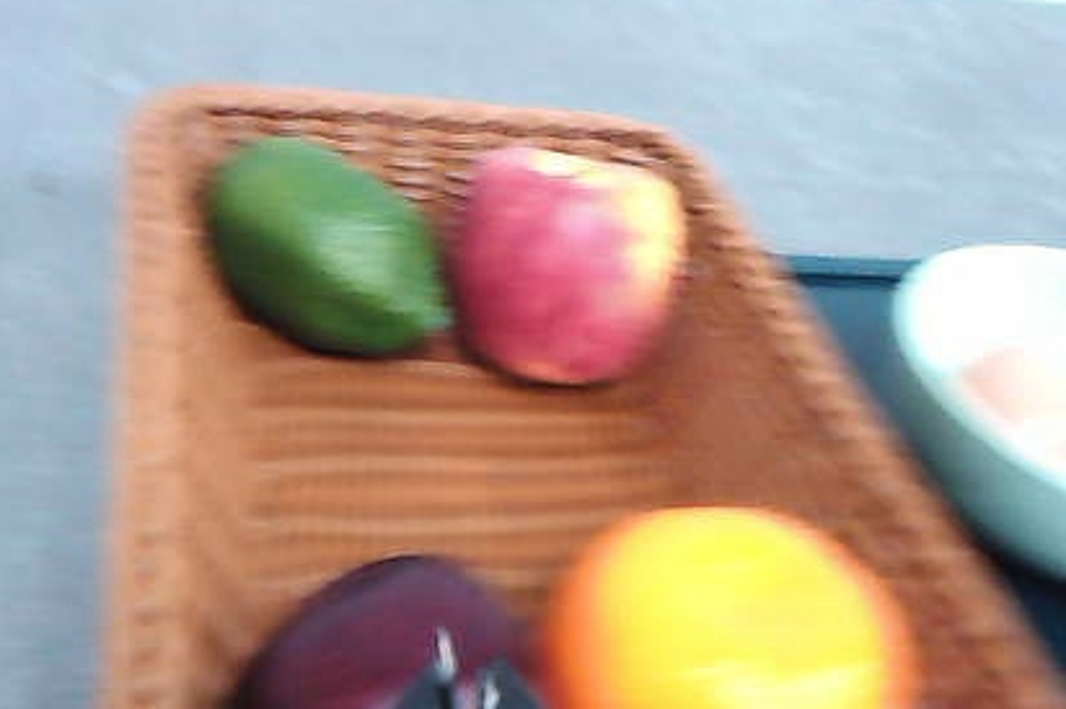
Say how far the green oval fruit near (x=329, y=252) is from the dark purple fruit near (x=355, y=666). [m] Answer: About 0.160 meters.
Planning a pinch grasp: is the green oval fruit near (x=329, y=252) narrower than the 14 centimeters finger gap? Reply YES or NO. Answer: YES.
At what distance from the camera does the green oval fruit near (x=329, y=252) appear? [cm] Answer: About 35.0 centimeters.
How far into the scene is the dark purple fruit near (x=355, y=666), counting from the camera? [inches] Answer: About 8.8 inches.
